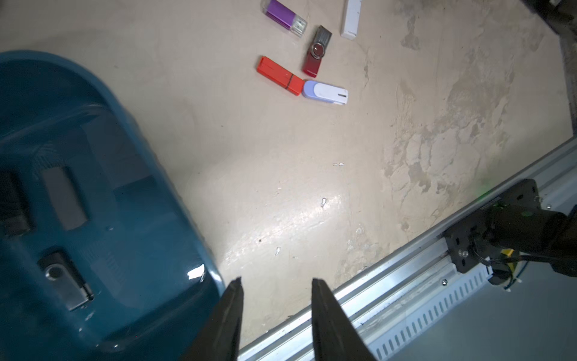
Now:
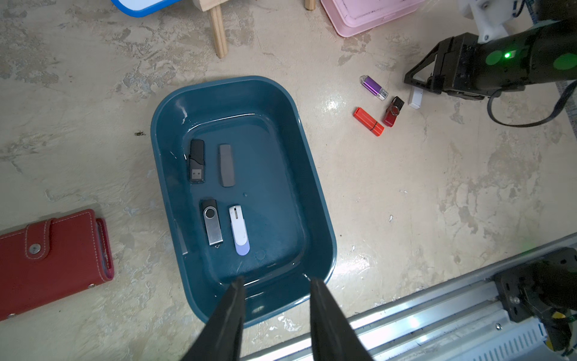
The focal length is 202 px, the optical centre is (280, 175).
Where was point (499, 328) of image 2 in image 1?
[444, 283]
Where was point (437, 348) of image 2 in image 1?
[380, 322]
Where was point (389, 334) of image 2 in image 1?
hidden
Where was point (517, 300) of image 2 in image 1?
[466, 254]
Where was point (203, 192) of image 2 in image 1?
[42, 241]
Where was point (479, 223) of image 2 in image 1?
[432, 178]
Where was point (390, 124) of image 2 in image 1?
[313, 74]
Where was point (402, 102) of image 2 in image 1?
[329, 34]
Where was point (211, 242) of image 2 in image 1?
[70, 307]
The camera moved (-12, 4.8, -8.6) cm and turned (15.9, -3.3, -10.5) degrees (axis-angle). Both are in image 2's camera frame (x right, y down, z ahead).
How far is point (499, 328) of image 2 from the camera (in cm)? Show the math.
Same point in image 1: (444, 283)
Lens distortion: small, but non-square pixels can throw off triangulation
Estimated depth ≈ 33.0 cm
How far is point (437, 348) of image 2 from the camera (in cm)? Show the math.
Same point in image 1: (380, 322)
Lens distortion: small, but non-square pixels can throw off triangulation
Estimated depth ≈ 30.3 cm
